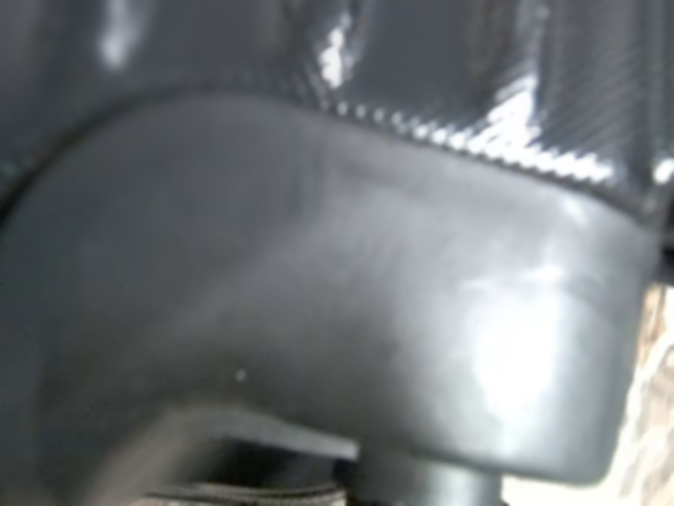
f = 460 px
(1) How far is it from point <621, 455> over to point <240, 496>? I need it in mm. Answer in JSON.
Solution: {"value_mm": 246}
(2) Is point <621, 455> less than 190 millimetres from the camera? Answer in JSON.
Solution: {"value": false}
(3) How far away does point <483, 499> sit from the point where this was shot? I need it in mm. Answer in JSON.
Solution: {"value_mm": 60}
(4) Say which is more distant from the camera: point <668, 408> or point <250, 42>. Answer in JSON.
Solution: {"value": "point <668, 408>"}
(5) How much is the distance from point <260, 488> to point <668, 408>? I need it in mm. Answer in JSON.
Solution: {"value_mm": 272}
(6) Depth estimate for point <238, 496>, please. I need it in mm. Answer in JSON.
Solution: {"value_mm": 93}
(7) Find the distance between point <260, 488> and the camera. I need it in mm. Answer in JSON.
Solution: {"value_mm": 93}
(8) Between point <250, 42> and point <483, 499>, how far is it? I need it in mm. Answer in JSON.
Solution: {"value_mm": 60}
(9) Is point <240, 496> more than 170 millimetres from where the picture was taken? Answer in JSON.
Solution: {"value": false}
